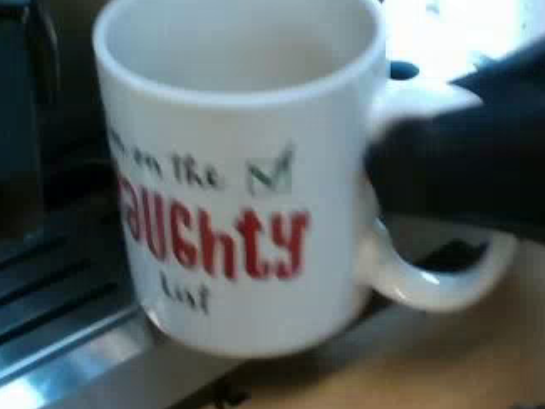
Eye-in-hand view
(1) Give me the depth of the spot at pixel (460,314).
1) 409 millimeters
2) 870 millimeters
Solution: 1
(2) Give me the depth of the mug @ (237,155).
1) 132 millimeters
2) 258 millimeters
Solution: 2
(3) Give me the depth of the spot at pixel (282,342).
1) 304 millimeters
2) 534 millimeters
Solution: 1
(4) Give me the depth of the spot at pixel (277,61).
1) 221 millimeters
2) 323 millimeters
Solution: 2
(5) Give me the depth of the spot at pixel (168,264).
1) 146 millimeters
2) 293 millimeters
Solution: 2
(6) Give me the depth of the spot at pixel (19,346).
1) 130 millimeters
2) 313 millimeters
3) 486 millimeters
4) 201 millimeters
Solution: 2
